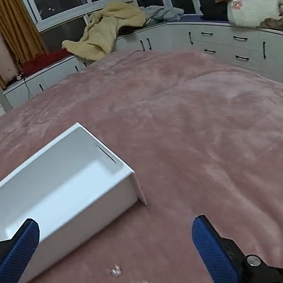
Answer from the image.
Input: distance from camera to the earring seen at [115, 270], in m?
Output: 0.255 m.
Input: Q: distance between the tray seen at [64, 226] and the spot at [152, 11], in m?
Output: 2.258 m.
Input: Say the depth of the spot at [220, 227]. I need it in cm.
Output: 26.8 cm.
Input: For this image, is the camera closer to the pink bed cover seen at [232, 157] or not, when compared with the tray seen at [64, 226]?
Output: Nope.
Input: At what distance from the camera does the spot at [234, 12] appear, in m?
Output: 1.170 m.
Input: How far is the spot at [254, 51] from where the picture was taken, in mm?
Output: 1276 mm.
